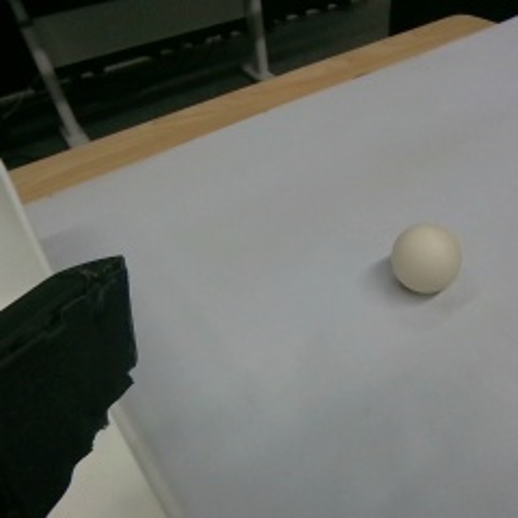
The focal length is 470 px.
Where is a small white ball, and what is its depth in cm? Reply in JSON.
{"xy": [426, 257], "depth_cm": 25.8}
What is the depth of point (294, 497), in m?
0.200
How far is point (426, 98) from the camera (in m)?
0.454
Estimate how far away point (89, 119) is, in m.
1.776
